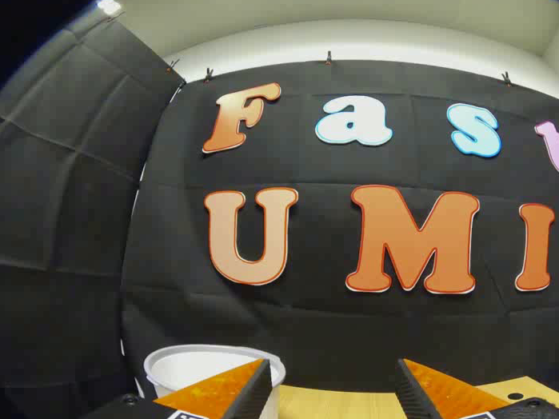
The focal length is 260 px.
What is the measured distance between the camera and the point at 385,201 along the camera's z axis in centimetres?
64.9

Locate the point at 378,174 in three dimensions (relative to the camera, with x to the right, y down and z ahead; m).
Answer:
(0.279, -0.120, 0.691)

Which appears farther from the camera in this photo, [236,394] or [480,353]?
[480,353]

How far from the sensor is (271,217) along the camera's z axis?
75.0 centimetres

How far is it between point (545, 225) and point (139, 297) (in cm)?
145.2

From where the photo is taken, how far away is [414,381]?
80 millimetres

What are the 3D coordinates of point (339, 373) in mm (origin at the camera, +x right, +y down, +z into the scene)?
(151, 529, 573)

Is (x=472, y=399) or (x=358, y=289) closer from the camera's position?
(x=472, y=399)

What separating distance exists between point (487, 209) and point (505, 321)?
1.307ft

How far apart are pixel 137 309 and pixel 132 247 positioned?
0.27 metres

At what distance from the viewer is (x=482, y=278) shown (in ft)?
1.69

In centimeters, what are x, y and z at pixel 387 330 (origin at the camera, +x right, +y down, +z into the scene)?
(28.2, 36.8, 56.9)

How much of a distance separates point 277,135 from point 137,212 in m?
0.63

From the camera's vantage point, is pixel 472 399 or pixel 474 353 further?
pixel 474 353

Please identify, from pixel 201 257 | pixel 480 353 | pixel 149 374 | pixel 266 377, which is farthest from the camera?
pixel 201 257

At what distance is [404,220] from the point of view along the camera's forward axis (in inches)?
24.45

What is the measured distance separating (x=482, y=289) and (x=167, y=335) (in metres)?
1.06

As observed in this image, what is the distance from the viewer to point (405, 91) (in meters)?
0.74

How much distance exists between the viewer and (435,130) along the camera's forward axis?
26.67 inches

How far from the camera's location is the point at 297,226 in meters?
0.72

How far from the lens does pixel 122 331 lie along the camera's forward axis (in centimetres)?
82.2

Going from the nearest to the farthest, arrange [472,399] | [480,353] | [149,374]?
[472,399]
[149,374]
[480,353]

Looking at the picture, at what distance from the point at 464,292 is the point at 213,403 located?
0.71 meters
